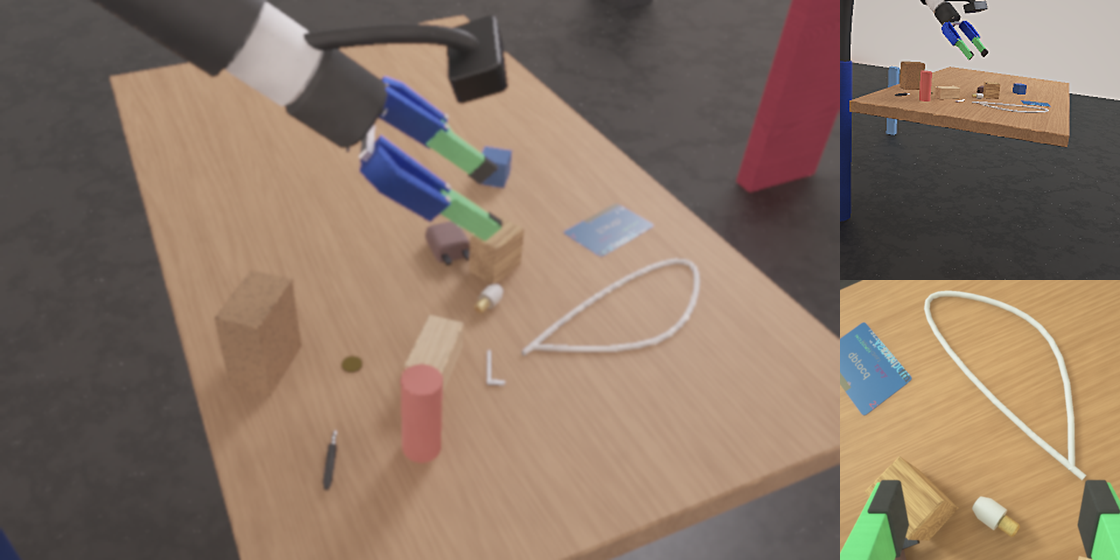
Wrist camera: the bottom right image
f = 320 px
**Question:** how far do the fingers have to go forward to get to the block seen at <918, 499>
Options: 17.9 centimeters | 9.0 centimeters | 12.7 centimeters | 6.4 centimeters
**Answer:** 6.4 centimeters

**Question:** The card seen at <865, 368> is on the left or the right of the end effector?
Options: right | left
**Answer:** left

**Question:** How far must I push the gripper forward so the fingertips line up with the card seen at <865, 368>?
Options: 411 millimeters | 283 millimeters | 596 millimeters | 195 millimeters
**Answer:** 195 millimeters

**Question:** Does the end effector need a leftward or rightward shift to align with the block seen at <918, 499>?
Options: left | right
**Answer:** left

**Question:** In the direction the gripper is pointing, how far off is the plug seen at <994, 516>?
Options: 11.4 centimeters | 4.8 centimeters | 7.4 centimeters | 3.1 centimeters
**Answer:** 7.4 centimeters

